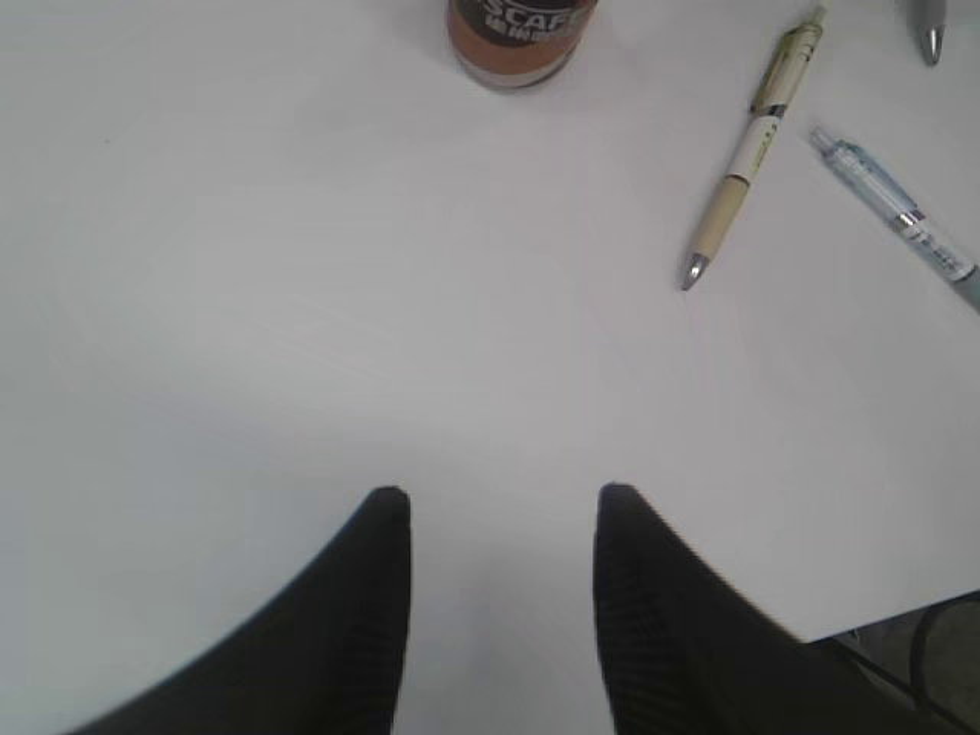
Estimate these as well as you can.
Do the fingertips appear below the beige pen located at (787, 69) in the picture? yes
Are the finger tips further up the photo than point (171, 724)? yes
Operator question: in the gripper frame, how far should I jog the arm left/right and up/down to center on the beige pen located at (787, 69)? right: 13.0 cm, up: 6.4 cm
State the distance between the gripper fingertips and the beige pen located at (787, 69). roughly 30.0 cm
